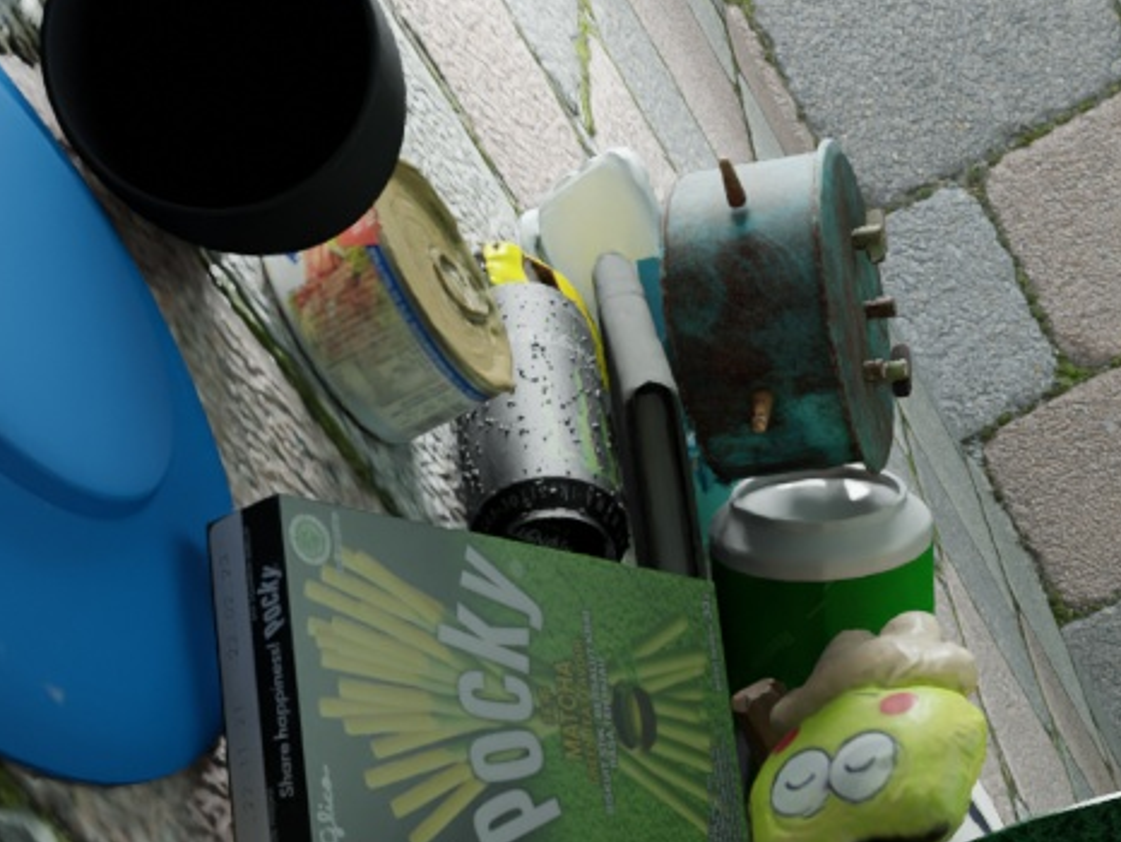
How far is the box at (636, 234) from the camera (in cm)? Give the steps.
Edges: (549, 189), (726, 500)
Real span ≈ 16.4 cm
Apparent span = √((726 - 549)² + (500 - 189)²) = 358 px
Focal length ≈ 2210 px
Distance from the camera = focal length × real span / apparent span = 2210 × 16.4 / 358 = 101.2 cm
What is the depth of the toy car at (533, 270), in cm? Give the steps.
Edges: (478, 247), (603, 368)
Real span ≈ 7.2 cm
Apparent span = √((603 - 478)² + (368 - 247)²) = 174 px
Distance from the camera = focal length × real span / apparent span = 2210 × 7.2 / 174 = 91.4 cm
